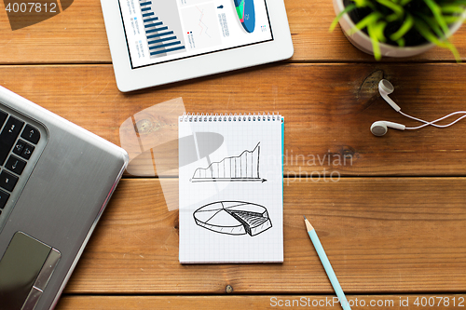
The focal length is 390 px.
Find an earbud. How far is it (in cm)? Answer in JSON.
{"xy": [385, 127], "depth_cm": 38.6}
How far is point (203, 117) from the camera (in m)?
0.394
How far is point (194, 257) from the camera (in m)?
0.389
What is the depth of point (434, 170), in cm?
39.4
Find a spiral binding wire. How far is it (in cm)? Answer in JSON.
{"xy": [229, 117], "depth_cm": 39.3}
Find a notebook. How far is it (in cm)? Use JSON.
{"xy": [230, 188], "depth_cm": 39.2}
